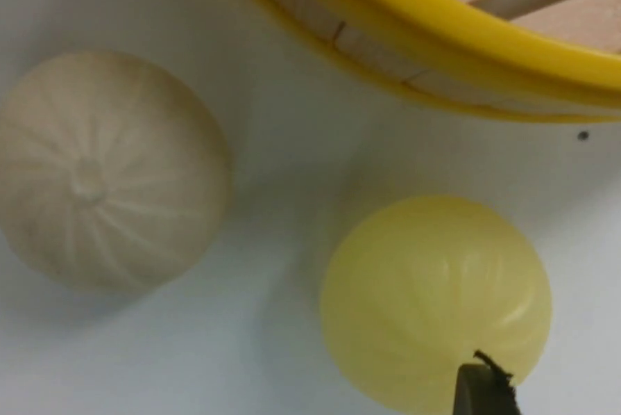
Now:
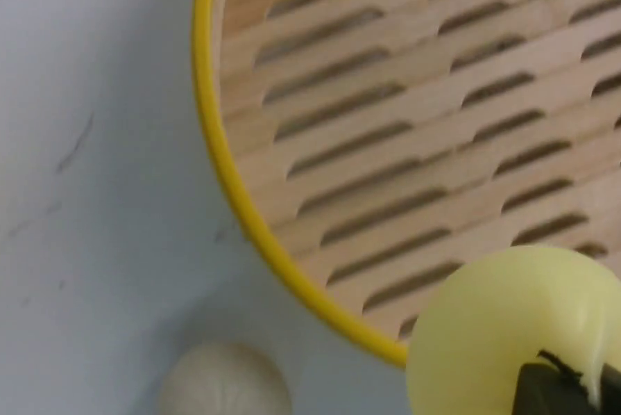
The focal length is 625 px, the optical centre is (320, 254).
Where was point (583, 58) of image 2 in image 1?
out of view
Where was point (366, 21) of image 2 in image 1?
out of view
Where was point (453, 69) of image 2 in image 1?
out of view
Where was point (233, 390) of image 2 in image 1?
[112, 121]
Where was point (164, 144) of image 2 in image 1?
out of view
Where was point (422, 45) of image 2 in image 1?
out of view
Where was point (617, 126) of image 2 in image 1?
out of view
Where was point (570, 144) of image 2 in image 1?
out of view
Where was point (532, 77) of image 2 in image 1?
out of view
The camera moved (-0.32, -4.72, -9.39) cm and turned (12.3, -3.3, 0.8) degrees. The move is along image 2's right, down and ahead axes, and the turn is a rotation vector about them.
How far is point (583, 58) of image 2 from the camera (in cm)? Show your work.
Same point in image 1: out of view, so can't triangulate
Depth by eye ≈ 24.4 cm
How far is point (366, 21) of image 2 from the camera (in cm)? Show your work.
Same point in image 1: out of view, so can't triangulate
Depth by eye ≈ 23.9 cm
